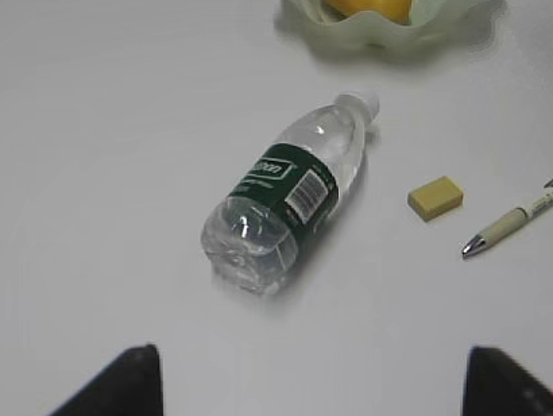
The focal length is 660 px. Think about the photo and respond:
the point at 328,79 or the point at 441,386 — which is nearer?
the point at 441,386

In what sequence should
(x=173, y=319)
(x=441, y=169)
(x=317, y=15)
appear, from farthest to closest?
(x=317, y=15) → (x=441, y=169) → (x=173, y=319)

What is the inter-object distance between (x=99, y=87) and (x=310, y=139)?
232 millimetres

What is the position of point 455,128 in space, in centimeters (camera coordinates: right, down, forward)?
(13.9, -6.2, 51.4)

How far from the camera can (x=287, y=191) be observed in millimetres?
400

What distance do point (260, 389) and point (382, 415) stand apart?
0.069 m

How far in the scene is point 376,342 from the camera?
1.285 feet

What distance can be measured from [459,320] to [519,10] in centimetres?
35.6

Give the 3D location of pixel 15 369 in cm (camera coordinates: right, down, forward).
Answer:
(-15.2, 9.4, 39.4)

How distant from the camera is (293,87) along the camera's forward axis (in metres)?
0.560

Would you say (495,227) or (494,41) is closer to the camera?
(495,227)

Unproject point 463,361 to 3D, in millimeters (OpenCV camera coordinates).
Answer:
(108, 88, 380)

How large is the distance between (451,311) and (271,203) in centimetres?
12.8

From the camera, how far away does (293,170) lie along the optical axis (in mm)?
410

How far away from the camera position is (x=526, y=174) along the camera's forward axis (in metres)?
0.476

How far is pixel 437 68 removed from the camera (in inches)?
22.31

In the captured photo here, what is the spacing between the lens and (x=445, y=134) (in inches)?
20.09

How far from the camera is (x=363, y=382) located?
1.228 ft

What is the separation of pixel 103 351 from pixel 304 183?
6.19 inches

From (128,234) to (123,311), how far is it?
64 mm

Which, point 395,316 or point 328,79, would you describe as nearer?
point 395,316

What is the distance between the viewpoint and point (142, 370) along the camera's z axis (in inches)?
4.18

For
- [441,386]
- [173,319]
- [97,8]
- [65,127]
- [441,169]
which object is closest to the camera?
[441,386]
